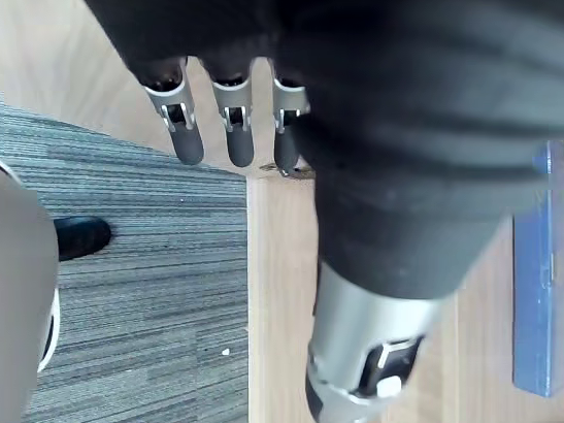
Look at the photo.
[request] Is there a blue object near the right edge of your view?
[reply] Yes, a flat blue object is near the right edge.
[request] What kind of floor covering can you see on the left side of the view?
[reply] Grey, streaked carpet
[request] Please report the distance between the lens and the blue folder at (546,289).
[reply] About 36 centimeters.
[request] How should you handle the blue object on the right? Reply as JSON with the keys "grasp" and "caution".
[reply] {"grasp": "pinch it across its narrow side", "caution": "approach slowly and grip gently so it is not crushed or knocked away"}
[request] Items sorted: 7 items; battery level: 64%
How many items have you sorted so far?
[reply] 7 items
